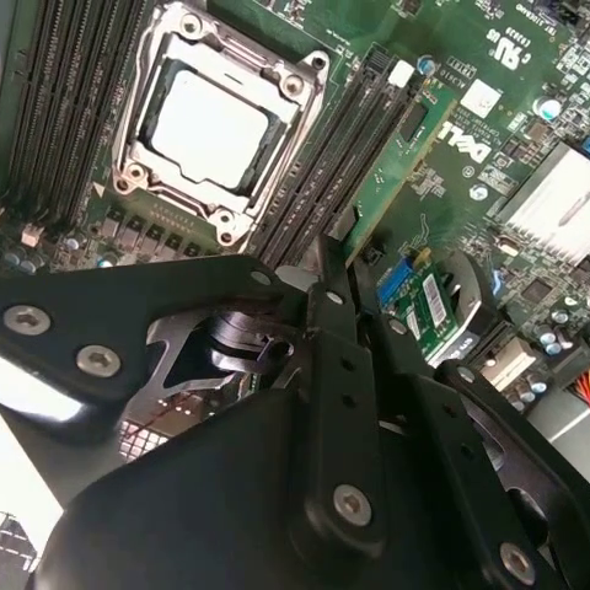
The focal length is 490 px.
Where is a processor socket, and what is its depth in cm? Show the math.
Location: (220, 116)
Edges: (184, 209), (244, 37)
Size in pixels = √((244 - 184)² + (209 - 37)²) = 182 px
Actual size ≈ 8.2 cm
Distance = focal length · actual size / size in pixels = 490 · 8.2 / 182 = 22.1 cm
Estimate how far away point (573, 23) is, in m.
0.19
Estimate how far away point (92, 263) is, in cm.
26.4
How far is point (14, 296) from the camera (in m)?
0.08
